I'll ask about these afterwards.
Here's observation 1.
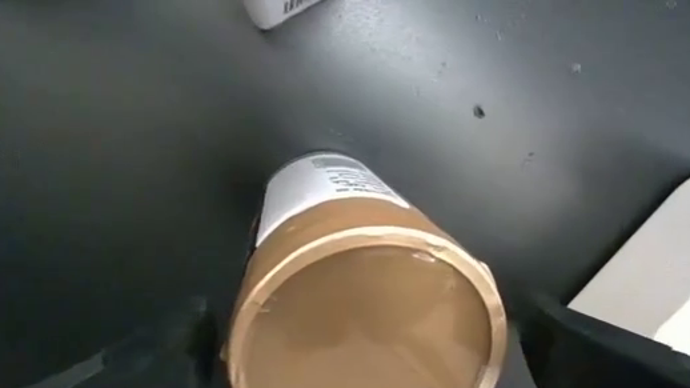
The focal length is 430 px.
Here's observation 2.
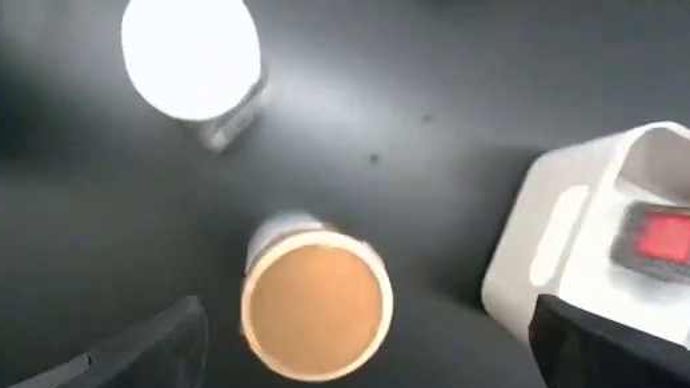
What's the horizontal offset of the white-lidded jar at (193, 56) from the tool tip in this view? Around 2 in to the left.
